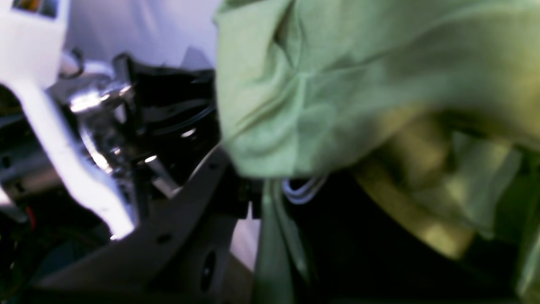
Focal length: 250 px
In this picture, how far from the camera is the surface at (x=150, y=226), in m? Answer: The depth is 0.061 metres.
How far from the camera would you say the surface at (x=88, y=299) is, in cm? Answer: Roughly 3.8 centimetres from the viewpoint.
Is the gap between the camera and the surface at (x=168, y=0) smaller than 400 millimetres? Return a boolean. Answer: True
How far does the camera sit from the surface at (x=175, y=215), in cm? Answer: Roughly 6.5 centimetres.
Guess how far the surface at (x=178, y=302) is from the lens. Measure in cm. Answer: The surface at (x=178, y=302) sits about 3.8 centimetres away.
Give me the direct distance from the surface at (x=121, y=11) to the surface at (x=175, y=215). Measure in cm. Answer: Around 28.8 centimetres, point to point.
